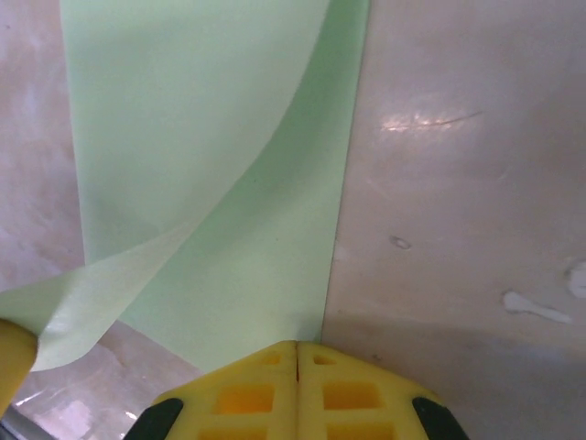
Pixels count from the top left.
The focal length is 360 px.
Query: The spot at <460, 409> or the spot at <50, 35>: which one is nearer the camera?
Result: the spot at <460, 409>
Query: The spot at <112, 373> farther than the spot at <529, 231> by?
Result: around 90 millimetres
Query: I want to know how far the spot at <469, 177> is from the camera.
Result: around 64 millimetres
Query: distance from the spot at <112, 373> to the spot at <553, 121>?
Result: around 171 millimetres
